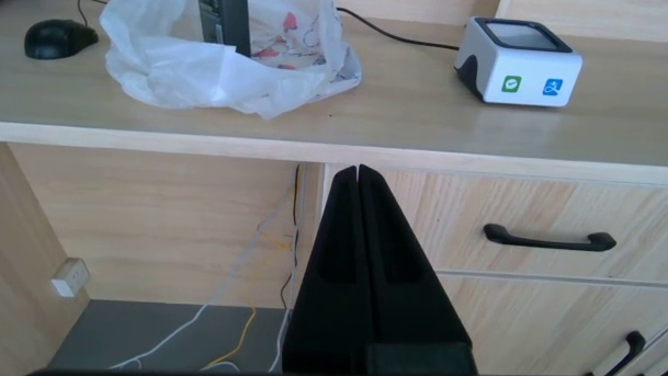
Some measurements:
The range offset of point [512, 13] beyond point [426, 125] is 24 centimeters.
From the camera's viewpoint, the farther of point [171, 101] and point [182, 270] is point [182, 270].
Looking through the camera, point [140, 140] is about 29 centimeters away.
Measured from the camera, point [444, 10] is 65 centimeters away.
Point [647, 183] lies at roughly 31 centimeters from the camera.
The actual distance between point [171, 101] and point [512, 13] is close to 53 centimeters.
